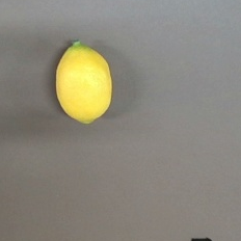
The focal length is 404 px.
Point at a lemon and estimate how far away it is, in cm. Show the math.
Position in the image: (82, 82)
Edge pixels: (84, 45), (84, 121)
Apparent span = 121 - 45 = 76 px
Actual span ≈ 8.4 cm
Depth = focal length · actual span / apparent span = 404 · 8.4 / 76 = 44.7 cm
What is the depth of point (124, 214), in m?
0.523
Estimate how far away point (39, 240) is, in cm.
53.2
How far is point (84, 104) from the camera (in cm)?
42.9
